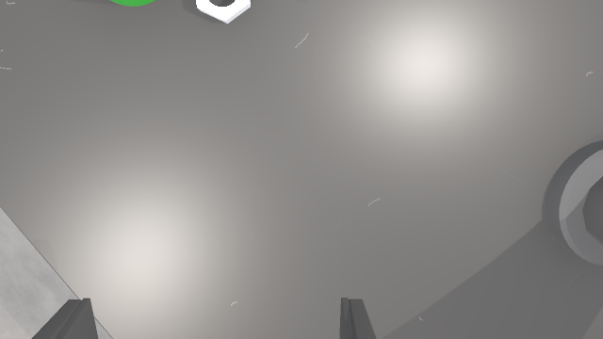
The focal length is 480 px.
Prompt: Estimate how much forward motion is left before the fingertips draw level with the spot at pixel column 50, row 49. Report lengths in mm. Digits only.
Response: 205

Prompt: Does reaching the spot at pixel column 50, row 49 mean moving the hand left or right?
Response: left

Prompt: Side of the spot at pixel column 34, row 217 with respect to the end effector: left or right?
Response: left

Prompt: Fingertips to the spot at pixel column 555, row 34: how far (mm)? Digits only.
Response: 306

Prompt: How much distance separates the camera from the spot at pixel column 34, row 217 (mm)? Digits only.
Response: 324

